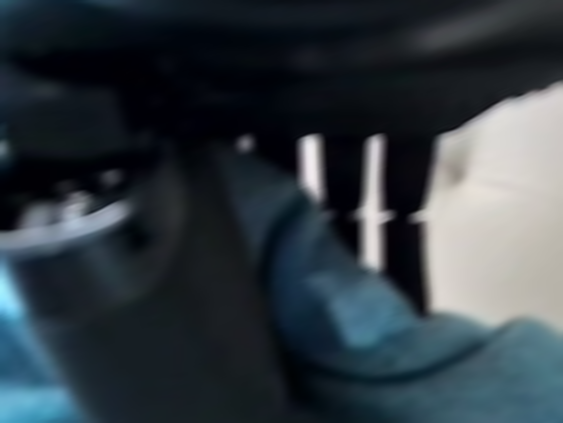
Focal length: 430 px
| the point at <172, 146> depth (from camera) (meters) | 0.070 |
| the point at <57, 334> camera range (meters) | 0.067 |
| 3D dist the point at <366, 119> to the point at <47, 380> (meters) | 0.079 |
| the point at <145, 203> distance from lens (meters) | 0.066 |
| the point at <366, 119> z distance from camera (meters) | 0.071 |
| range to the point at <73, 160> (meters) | 0.069 |
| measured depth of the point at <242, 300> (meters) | 0.075 |
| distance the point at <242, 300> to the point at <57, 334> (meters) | 0.027 |
